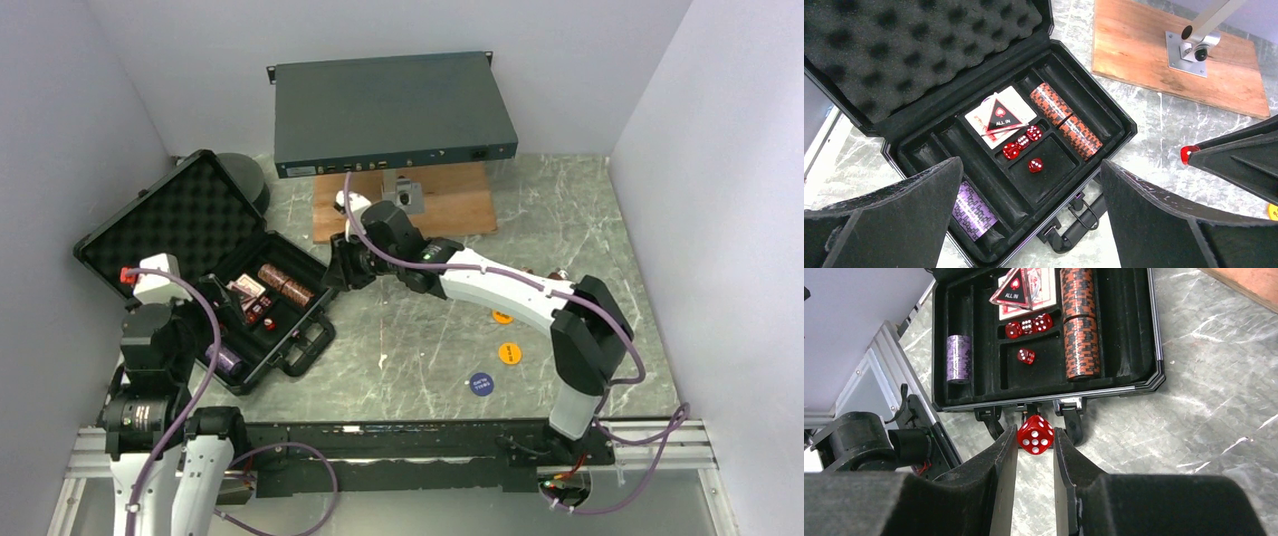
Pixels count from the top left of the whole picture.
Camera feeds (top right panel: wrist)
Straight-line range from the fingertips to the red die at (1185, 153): 19.4 centimetres.
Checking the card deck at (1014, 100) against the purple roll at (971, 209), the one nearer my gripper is the purple roll.
